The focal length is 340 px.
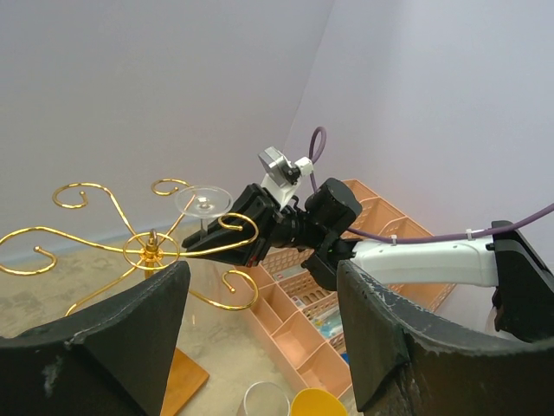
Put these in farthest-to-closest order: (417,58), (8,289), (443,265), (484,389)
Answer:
(417,58) > (8,289) > (443,265) > (484,389)

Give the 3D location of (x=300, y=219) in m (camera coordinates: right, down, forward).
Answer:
(0.028, 0.012, 0.484)

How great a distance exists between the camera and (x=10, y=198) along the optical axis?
613mm

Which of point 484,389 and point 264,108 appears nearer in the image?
point 484,389

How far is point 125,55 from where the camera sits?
608 millimetres

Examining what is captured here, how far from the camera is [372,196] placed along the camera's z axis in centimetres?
80.1

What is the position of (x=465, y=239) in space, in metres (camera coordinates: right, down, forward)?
(0.234, 0.036, 0.426)

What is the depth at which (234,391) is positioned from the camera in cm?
58.4

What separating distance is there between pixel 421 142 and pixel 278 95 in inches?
15.67

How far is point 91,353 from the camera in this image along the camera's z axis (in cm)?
6.9

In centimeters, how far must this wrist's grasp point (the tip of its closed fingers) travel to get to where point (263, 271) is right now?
59.9

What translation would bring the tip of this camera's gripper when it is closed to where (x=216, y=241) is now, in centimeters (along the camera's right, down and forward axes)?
(-7.4, 1.4, 28.3)

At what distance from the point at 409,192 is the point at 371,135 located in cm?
17.4

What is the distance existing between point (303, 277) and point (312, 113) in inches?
18.92

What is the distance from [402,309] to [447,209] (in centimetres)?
76.8

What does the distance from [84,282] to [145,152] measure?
0.299 meters

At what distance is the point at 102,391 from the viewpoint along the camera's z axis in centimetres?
7.4

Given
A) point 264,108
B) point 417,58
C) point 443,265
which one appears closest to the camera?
point 443,265

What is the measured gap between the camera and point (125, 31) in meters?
0.586

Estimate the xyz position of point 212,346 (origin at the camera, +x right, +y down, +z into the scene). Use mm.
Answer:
(-132, 259, 643)

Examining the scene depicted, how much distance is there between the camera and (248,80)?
82.7 centimetres

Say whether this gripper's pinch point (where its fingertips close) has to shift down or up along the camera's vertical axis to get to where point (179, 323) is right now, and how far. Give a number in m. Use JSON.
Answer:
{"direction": "down", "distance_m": 0.020}

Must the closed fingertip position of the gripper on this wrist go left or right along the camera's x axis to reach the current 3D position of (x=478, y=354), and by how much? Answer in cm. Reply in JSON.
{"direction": "right", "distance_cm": 3.5}

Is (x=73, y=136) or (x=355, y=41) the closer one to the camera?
(x=73, y=136)

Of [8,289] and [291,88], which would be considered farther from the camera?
[291,88]

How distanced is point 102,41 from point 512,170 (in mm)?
808

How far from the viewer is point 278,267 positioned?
0.817 m
